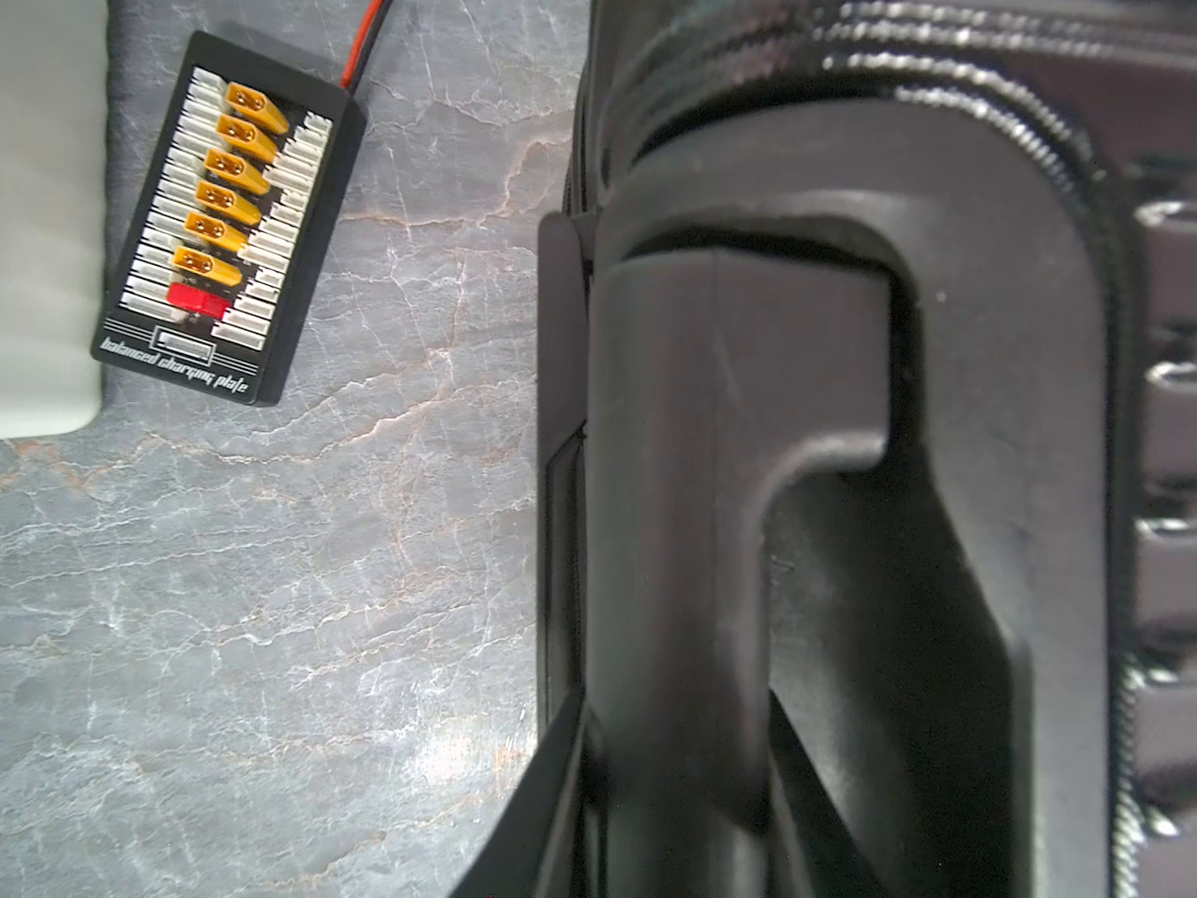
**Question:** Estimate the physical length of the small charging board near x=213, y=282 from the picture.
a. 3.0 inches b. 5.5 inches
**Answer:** b

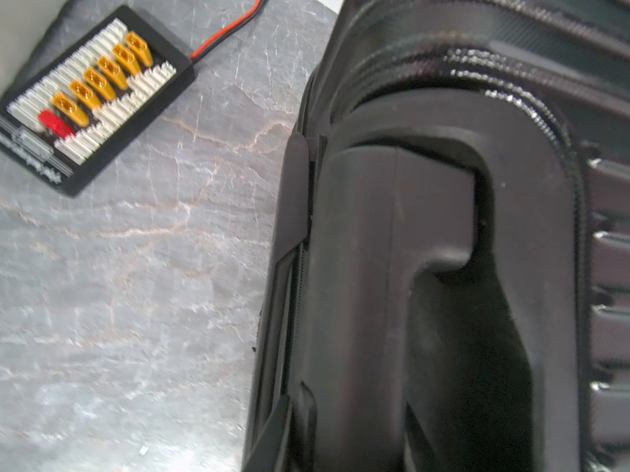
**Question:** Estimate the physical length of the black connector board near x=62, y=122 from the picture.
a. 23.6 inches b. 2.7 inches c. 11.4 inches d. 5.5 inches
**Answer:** d

